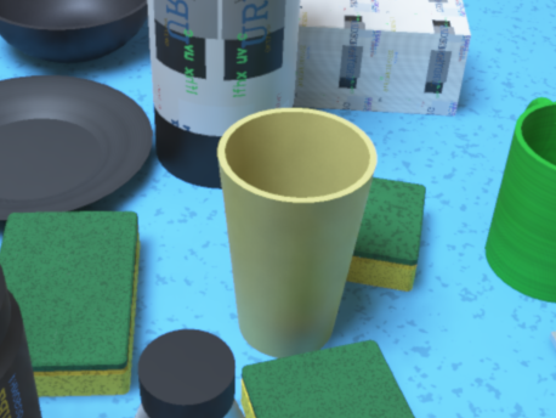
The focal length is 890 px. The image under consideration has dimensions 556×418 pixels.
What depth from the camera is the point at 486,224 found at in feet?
1.742

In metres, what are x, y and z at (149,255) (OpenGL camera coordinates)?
(-0.072, -0.026, -0.498)

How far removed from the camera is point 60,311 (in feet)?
1.405

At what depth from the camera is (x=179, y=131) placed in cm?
52.8

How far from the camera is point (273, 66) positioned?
503 millimetres

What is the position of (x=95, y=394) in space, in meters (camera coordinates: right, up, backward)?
(-0.086, -0.087, -0.419)

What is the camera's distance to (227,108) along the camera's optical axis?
0.508m

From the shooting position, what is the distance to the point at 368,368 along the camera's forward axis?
16.11 inches

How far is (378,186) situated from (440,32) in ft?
0.425

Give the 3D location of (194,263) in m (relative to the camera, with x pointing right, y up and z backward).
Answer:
(-0.046, -0.030, -0.495)

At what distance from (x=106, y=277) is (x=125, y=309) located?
2.5 centimetres

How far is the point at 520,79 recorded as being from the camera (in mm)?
659

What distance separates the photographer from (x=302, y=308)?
41.7 centimetres

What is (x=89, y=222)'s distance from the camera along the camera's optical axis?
0.479 meters
